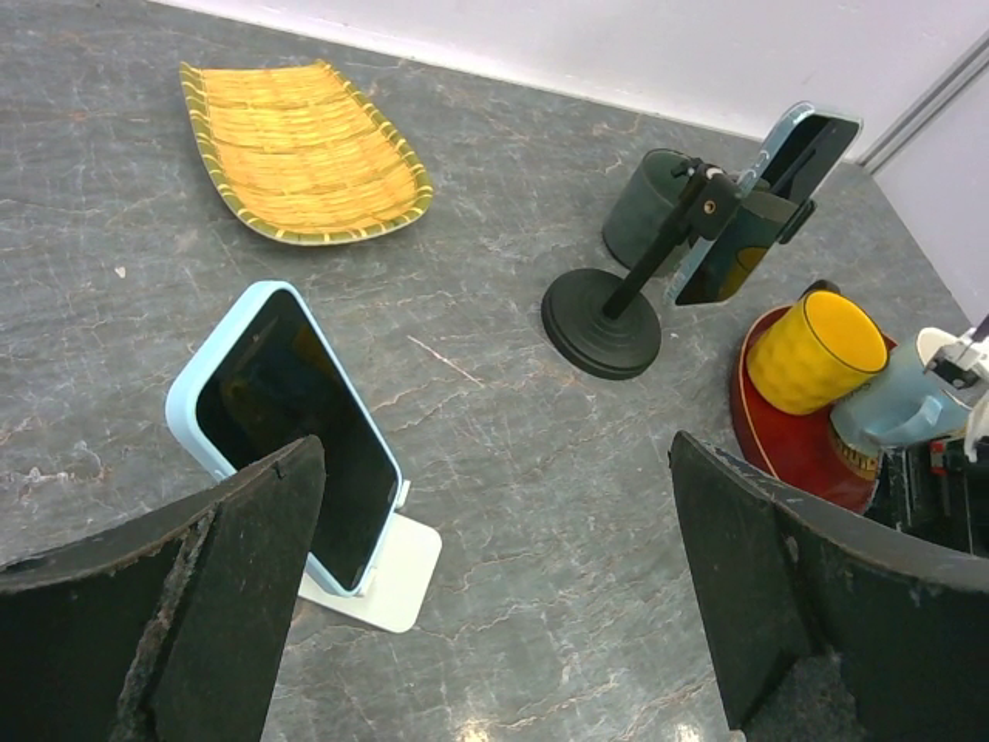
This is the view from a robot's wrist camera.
Prompt: Which sideways error, right or left from the camera's view, does the gripper have when the phone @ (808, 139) is the reference?
Response: left

Prompt: If the robot kept only the right half of the image, would the phone still be visible?
Response: yes

Prompt: Would it be wrong to say the yellow tray @ (303, 158) is in the left half of the picture?
Response: no

